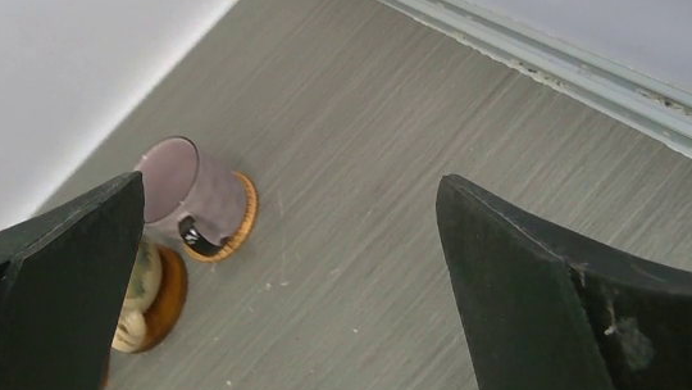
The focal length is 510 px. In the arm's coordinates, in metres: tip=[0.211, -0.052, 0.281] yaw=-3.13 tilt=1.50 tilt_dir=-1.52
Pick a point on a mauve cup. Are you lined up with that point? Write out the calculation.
Mauve cup: pixel (201, 203)
Spot straight below the gripper: (495, 350)
Error right in the picture ≈ -0.206 m
Error up in the picture ≈ 0.130 m
Picture right, in the arm's axes = (cos(yaw), sin(yaw)) = (cos(-3.13), sin(-3.13)) = (-1.000, -0.012)
Picture up, in the arm's axes = (-sin(yaw), cos(yaw)) = (0.012, -1.000)
Move = error right × picture right + error up × picture up = -0.206 × (-1.000, -0.012) + 0.130 × (0.012, -1.000) = (0.208, -0.128) m
Target = tip + move = (0.211, -0.052) + (0.208, -0.128) = (0.419, -0.180) m
Length of the move = √(0.208² + (-0.128)²) = 0.244 m
Lined up (within 0.02 m)? 0.244 ≥ 0.02, so no
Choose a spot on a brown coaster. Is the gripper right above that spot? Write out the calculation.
Brown coaster: pixel (164, 312)
Spot straight below the gripper: (495, 350)
Error right in the picture ≈ -0.294 m
Error up in the picture ≈ 0.062 m
Picture right, in the arm's axes = (cos(yaw), sin(yaw)) = (cos(-3.13), sin(-3.13)) = (-1.000, -0.012)
Picture up, in the arm's axes = (-sin(yaw), cos(yaw)) = (0.012, -1.000)
Move = error right × picture right + error up × picture up = -0.294 × (-1.000, -0.012) + 0.062 × (0.012, -1.000) = (0.295, -0.058) m
Target = tip + move = (0.211, -0.052) + (0.295, -0.058) = (0.506, -0.110) m
Length of the move = √(0.295² + (-0.058)²) = 0.301 m
Lined up (within 0.02 m)? 0.301 ≥ 0.02, so no
